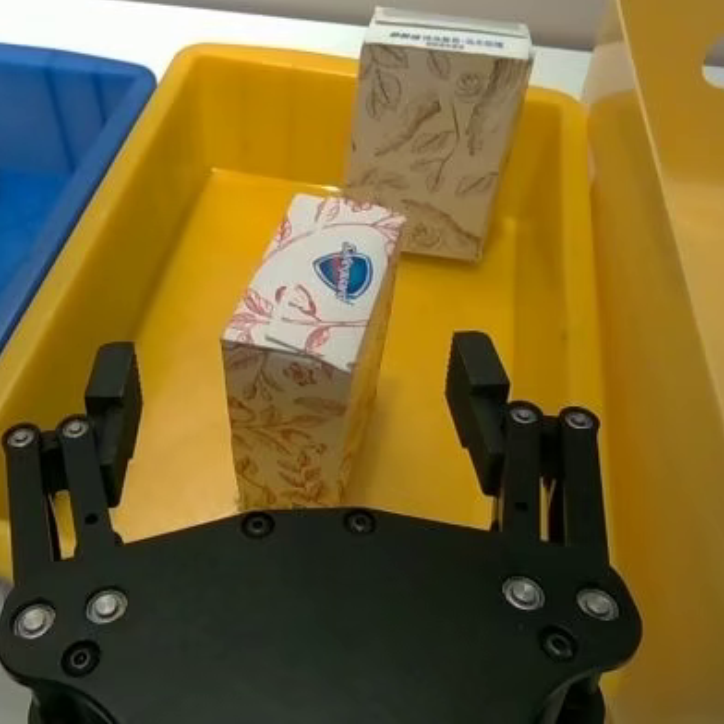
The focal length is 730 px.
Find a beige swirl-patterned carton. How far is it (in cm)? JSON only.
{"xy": [440, 87], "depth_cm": 27.7}
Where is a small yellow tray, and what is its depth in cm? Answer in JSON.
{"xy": [244, 124], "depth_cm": 35.5}
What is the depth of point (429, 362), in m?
0.302
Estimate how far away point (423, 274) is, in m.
0.333
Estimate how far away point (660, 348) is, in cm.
18.8
